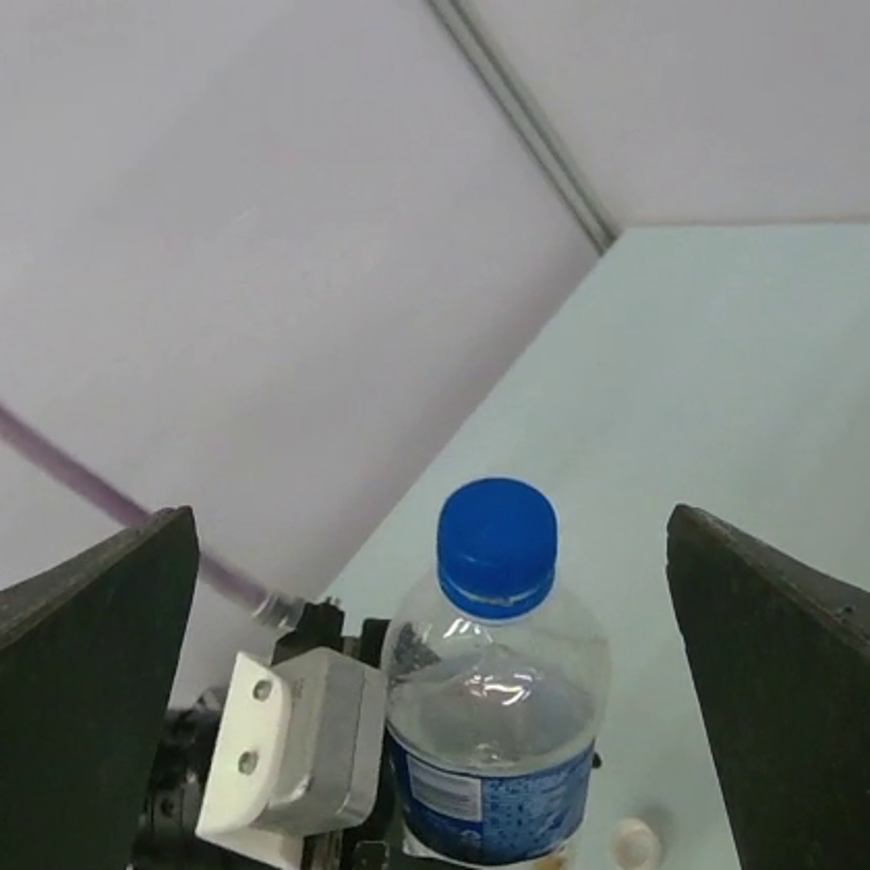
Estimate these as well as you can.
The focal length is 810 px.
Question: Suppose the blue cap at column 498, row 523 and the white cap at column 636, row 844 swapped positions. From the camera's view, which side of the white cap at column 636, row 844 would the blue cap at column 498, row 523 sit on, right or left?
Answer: Right

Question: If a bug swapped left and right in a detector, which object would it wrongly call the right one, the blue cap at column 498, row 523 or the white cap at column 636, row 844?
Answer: The blue cap

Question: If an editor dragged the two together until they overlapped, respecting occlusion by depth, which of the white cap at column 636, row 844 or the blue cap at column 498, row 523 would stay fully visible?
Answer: The blue cap

